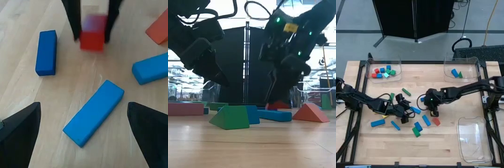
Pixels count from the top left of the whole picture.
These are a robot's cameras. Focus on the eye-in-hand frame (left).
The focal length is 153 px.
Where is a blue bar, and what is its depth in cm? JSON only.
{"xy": [94, 112], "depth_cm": 16.0}
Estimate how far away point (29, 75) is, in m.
0.214
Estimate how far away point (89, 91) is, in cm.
18.8
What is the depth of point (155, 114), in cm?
8.1
